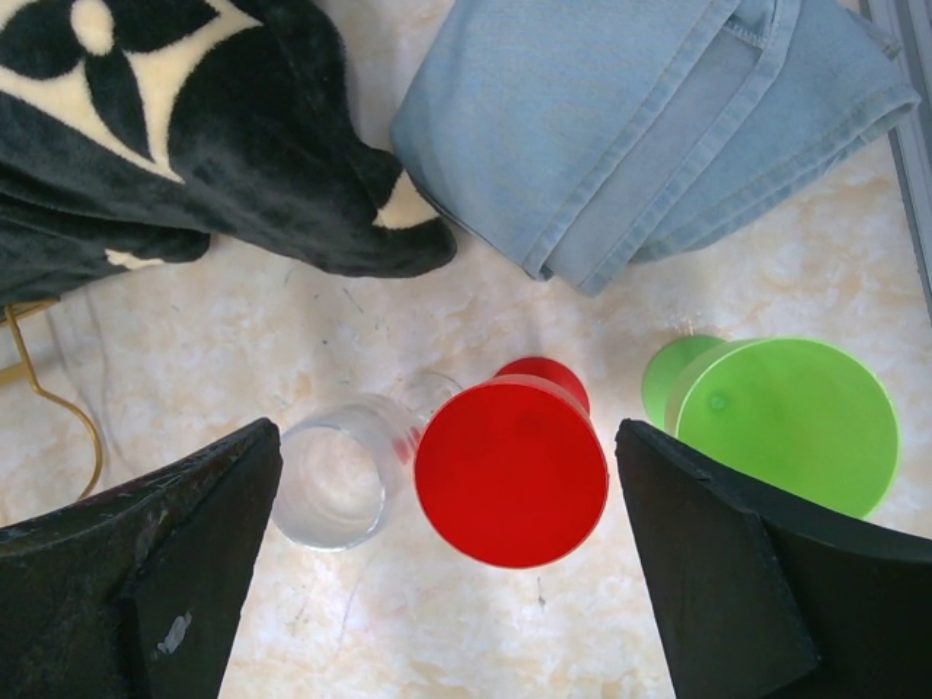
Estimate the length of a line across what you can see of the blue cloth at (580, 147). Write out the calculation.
Actual size: about 28.5 cm
Edge pixels: (395, 147), (858, 147)
Apparent size = 858 - 395 = 463 px
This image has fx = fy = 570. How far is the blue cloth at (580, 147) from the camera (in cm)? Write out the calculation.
Depth = focal length * actual size / apparent size = 570 * 28.5 / 463 = 35.1 cm
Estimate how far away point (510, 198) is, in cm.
36.2
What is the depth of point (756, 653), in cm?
8.2
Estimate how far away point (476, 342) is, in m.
0.41
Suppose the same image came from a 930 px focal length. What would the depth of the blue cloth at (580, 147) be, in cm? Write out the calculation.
Depth = focal length * actual size / apparent size = 930 * 28.5 / 463 = 57.2 cm
